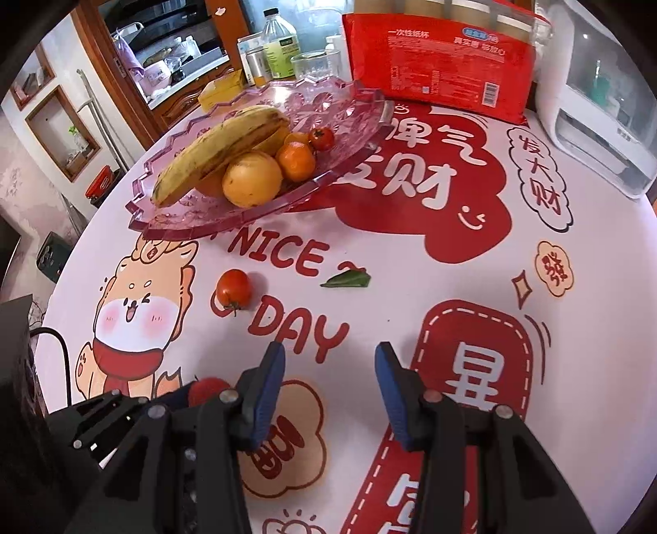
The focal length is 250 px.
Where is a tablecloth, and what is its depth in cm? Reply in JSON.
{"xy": [410, 287], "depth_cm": 17.3}
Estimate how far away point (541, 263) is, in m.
0.160
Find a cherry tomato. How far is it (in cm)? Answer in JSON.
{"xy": [233, 289], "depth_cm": 16.9}
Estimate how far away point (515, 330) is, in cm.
14.3
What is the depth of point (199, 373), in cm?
16.7
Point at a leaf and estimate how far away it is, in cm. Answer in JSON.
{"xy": [347, 280], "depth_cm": 18.2}
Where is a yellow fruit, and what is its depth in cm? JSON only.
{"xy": [252, 184], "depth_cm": 19.1}
